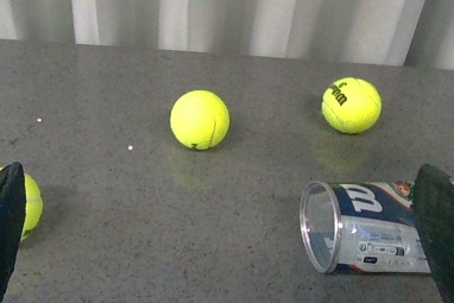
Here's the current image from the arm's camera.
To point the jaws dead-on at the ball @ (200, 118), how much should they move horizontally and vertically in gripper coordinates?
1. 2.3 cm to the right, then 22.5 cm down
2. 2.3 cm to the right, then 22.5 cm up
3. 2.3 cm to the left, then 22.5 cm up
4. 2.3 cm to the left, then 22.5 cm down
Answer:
1. 2.3 cm to the right, then 22.5 cm down
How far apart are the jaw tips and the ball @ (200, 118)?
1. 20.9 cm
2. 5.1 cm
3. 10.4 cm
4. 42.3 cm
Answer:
4. 42.3 cm
